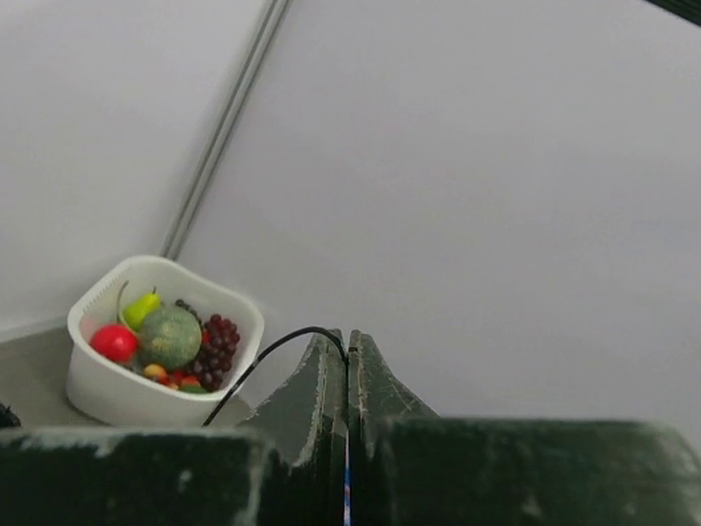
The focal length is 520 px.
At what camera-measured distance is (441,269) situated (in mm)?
882

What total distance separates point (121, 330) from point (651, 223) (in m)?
0.881

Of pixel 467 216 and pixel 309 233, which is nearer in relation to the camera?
pixel 467 216

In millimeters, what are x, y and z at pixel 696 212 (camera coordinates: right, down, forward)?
(475, -69, 704)

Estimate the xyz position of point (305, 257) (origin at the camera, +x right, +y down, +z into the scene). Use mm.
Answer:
(-86, -10, 1005)

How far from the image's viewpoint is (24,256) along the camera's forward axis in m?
0.848

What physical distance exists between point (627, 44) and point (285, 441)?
827mm

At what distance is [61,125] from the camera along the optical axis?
2.497ft

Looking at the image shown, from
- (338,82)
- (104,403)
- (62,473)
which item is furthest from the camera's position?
(338,82)

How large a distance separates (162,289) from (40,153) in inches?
14.55

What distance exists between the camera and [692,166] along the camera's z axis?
69.9 centimetres

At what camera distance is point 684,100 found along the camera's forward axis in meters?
0.695

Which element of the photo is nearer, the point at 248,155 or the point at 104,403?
the point at 104,403

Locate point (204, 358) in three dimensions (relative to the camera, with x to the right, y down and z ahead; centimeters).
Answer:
(-27.4, 18.0, 97.7)

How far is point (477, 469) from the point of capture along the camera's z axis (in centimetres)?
3.1

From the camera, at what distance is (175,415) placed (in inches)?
31.68

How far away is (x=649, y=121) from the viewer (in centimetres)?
71.6

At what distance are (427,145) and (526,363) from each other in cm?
39.4

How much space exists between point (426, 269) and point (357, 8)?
1.511 feet

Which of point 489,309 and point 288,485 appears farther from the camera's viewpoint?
point 489,309

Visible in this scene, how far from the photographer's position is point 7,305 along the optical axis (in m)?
0.880

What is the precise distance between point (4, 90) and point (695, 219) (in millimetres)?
930

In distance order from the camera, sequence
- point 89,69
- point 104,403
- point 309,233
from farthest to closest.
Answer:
point 309,233
point 104,403
point 89,69
